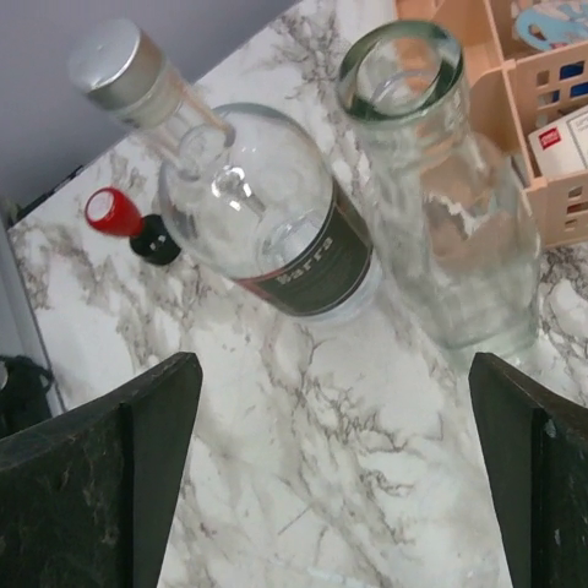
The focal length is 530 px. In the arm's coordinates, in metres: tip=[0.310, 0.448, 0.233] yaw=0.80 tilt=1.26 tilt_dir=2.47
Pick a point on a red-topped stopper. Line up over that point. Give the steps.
Red-topped stopper: at (119, 213)
Where the gripper would land: (444, 444)
Offset right in the picture ≈ -0.219 m
Offset up in the picture ≈ 0.165 m
Picture right, in the arm's axes = (cos(yaw), sin(yaw)) = (cos(0.80), sin(0.80)) = (0.697, 0.717)
Picture up, in the arm's axes = (-sin(yaw), cos(yaw)) = (-0.717, 0.697)
Move = offset right × picture right + offset up × picture up = -0.219 × (0.697, 0.717) + 0.165 × (-0.717, 0.697) = (-0.271, -0.042) m
Goal = tip + move = (0.310, 0.448) + (-0.271, -0.042) = (0.039, 0.406) m
Length of the move = √((-0.271)² + (-0.042)²) = 0.274 m
Lined up before moving (within 0.02 m)? 0.274 ≥ 0.02, so no
